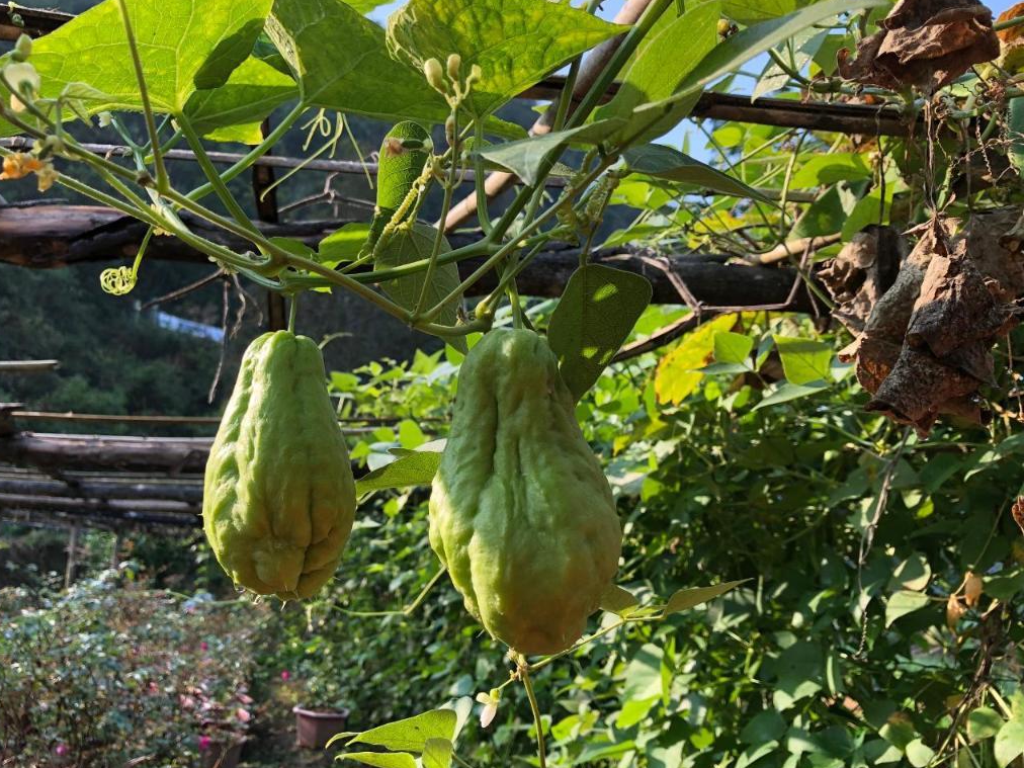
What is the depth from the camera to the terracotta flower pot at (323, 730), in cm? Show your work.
Edges: (295, 728), (345, 728)
True size across the line of sight ≈ 23.5 cm
Size in pixels = 345 − 295 = 50 px
Focal length ≈ 1000 px
Distance = focal length × true size ÷ size in pixels = 1000 × 23.5 ÷ 50 = 470.0 cm
